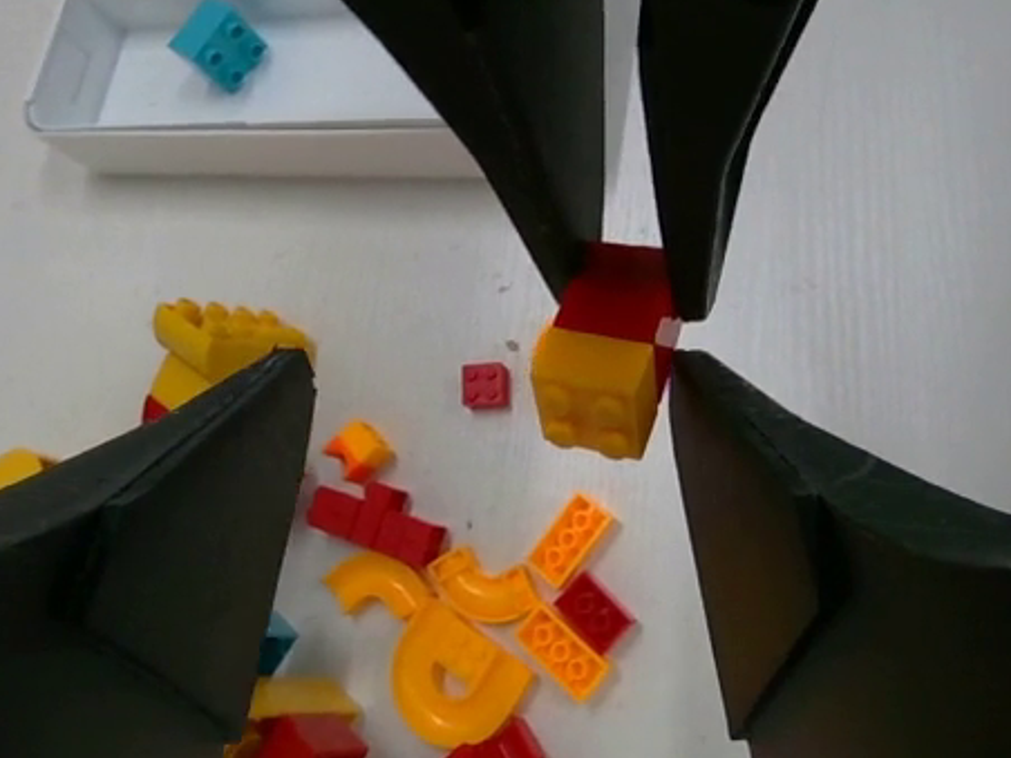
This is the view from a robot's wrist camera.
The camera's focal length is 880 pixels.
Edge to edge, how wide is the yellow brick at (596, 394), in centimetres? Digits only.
2
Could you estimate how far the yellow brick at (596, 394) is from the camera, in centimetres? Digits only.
12
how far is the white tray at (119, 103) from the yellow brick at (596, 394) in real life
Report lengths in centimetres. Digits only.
40
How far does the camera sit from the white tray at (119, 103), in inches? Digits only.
18
